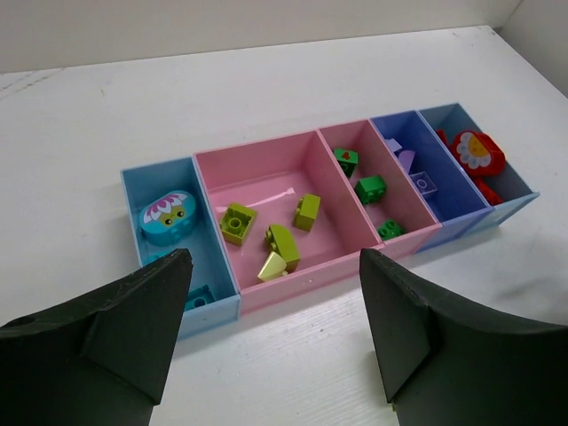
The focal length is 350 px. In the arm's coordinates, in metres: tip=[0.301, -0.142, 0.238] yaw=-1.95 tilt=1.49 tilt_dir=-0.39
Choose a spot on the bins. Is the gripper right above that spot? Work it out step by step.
Bins: at (266, 297)
Going straight down, the gripper lands at: (248, 366)
Offset right in the picture ~ 0.012 m
Offset up in the picture ~ 0.056 m
Picture right, in the arm's axes = (cos(yaw), sin(yaw)) = (cos(-1.95), sin(-1.95)) = (-0.370, -0.929)
Picture up, in the arm's axes = (-sin(yaw), cos(yaw)) = (0.929, -0.370)
Move = offset right * picture right + offset up * picture up = 0.012 * (-0.370, -0.929) + 0.056 * (0.929, -0.370) = (0.048, -0.032) m
Target = tip + move = (0.301, -0.142) + (0.048, -0.032) = (0.349, -0.174) m
Length of the move = sqrt(0.048**2 + (-0.032)**2) = 0.058 m
Lined up (within 0.02 m)? 0.058 >= 0.02, so no
